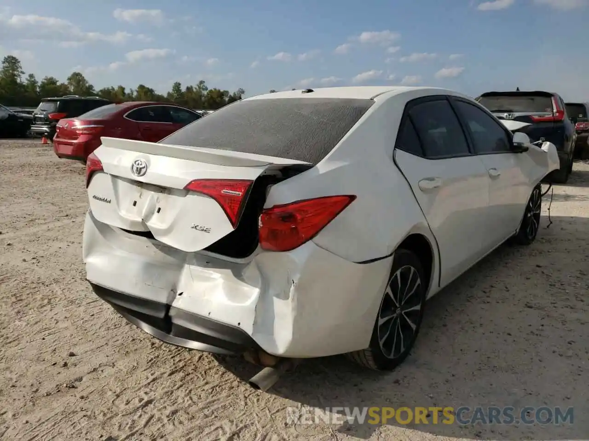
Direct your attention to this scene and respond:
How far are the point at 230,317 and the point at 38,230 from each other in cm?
440

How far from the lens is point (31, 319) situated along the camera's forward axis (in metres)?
3.54

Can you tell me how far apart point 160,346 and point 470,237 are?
237 cm

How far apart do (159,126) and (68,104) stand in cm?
641

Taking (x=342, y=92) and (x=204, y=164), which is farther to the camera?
(x=342, y=92)

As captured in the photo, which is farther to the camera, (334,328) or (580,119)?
(580,119)

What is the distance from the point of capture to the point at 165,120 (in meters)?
10.7

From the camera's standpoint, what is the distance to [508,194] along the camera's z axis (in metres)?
4.46

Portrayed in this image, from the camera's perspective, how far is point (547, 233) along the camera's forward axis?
601 cm

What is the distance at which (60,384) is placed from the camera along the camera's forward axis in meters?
2.79

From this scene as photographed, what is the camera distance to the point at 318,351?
2395 millimetres

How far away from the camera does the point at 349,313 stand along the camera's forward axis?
2.44m

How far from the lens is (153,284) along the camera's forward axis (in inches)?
102

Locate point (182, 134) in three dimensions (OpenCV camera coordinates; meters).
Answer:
(-0.77, -0.59, 3.38)

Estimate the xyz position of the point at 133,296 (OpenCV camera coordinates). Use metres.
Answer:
(-0.88, 0.41, 2.68)

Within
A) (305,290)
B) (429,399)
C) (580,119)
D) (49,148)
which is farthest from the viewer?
(49,148)

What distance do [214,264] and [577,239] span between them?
489 cm

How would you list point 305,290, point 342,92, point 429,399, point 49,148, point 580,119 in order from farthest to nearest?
point 49,148 > point 580,119 > point 342,92 > point 429,399 > point 305,290

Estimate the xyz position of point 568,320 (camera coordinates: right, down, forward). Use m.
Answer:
(2.03, 0.74, 3.64)

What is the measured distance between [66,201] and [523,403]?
685 centimetres

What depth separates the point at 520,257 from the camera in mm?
5105

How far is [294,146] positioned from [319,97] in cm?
81

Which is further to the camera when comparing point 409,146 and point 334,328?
point 409,146
